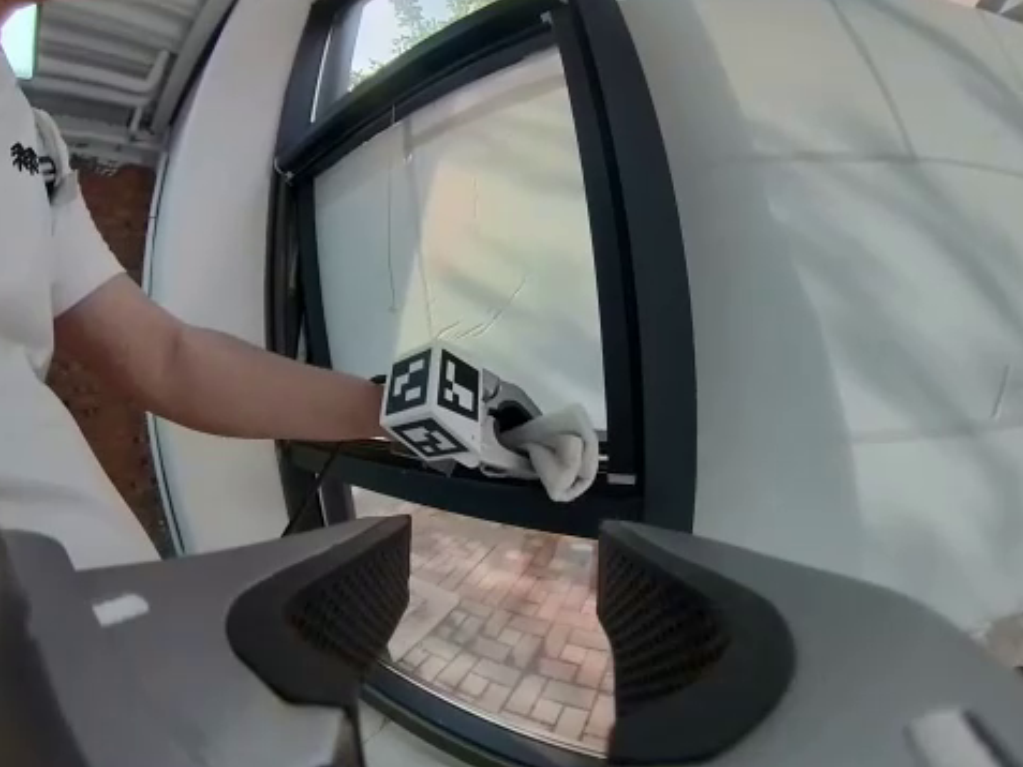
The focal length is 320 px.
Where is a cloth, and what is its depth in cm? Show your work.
Position in the image: (558, 442)
Endpoints: (538, 416), (576, 496)
Apparent size = sqrt((576 - 538)^2 + (496 - 416)^2) = 89 px
Physical size: about 8.7 cm
Distance from the camera = focal length * physical size / apparent size = 320 * 8.7 / 89 = 31.3 cm
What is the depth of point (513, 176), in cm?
51.0
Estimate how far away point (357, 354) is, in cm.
73.3
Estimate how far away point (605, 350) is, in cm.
37.2
